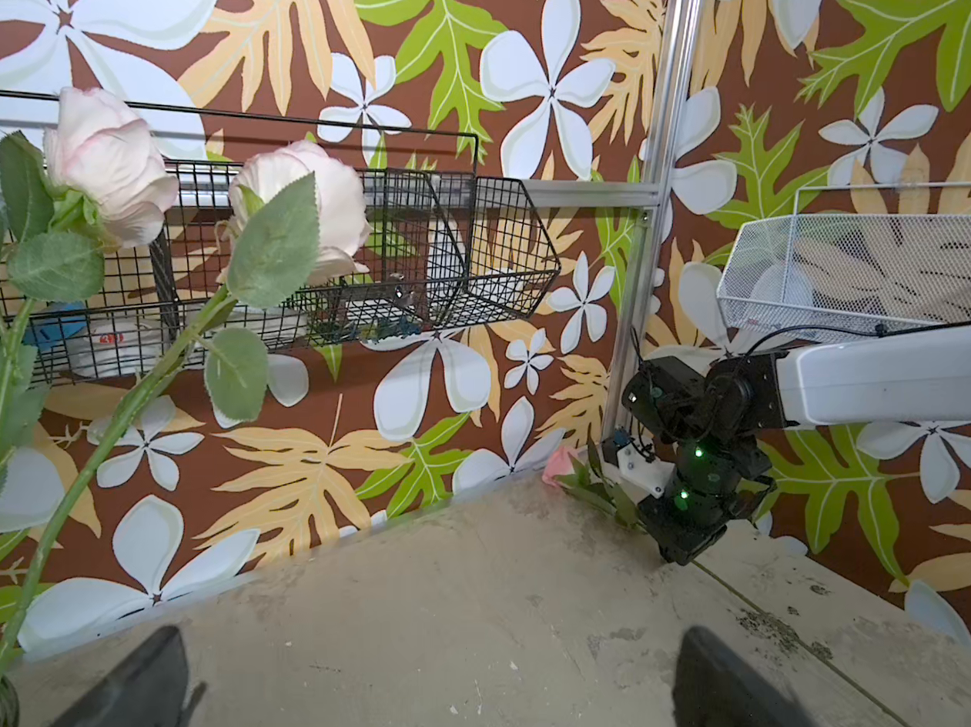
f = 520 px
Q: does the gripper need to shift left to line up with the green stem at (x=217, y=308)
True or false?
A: true
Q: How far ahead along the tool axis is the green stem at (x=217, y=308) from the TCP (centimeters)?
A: About 15.5 cm.
